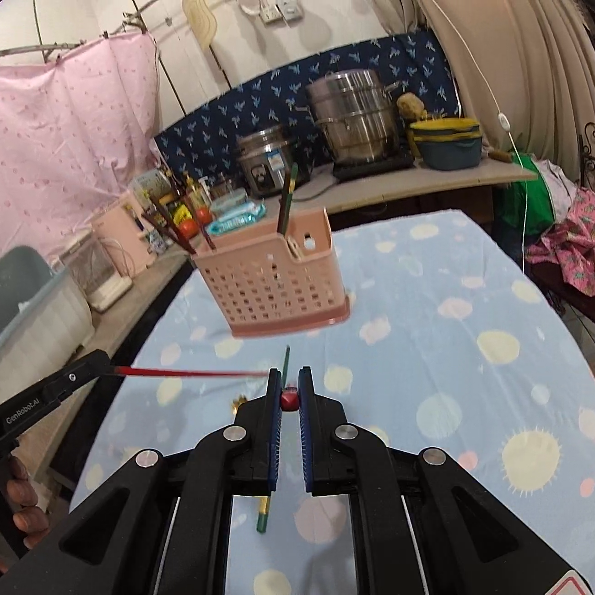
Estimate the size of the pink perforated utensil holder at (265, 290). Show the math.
Actual size ≈ 16.1 cm
Opposite edges: (256, 223), (284, 333)
Size in the image = √((284 - 256)² + (333 - 223)²) = 114 px
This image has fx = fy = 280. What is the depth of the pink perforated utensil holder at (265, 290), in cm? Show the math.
Distance from the camera = focal length · actual size / size in the image = 280 · 16.1 / 114 = 39.5 cm
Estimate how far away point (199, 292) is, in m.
0.601
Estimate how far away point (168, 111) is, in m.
1.146
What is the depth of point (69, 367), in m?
0.150
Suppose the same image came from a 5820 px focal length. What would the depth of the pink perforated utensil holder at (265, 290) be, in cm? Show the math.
Distance from the camera = focal length · actual size / size in the image = 5820 · 16.1 / 114 = 821.9 cm
